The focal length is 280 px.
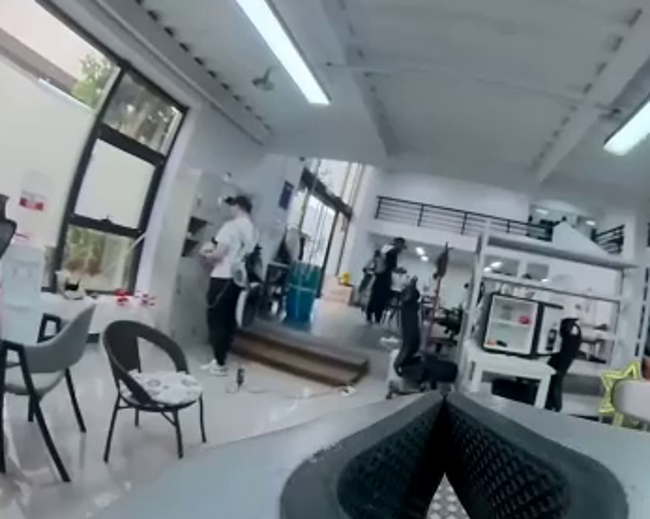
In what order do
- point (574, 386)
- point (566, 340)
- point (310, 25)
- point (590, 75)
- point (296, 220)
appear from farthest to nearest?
point (296, 220)
point (574, 386)
point (310, 25)
point (566, 340)
point (590, 75)

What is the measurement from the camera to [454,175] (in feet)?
10.05

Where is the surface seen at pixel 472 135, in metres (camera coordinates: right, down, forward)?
(1.458, -1.328, 2.515)

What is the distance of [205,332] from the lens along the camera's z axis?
10.769 ft

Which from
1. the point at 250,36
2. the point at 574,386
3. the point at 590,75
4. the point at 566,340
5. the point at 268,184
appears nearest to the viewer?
the point at 590,75

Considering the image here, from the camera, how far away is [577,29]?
90.2 cm

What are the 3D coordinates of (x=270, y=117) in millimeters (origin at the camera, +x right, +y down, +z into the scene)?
(-769, -1776, 3555)

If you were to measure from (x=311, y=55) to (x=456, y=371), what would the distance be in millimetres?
3009

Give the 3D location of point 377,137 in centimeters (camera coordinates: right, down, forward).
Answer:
(50.2, -131.4, 289.3)

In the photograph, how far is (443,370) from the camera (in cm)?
218.4

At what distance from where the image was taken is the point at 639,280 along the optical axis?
6.179 ft

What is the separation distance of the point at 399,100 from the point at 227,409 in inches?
115.21

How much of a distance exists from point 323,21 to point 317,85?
53.6 centimetres

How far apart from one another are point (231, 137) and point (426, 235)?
3582 millimetres

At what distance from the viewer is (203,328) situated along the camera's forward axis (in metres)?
3.26

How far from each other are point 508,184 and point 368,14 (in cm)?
239.9

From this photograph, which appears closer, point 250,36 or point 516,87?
point 516,87

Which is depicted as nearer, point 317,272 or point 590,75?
point 590,75

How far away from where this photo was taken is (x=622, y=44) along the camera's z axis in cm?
76.2

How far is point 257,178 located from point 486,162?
10.311ft

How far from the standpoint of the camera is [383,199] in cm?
560.9

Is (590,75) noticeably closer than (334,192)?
Yes

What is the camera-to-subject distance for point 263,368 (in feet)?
9.49
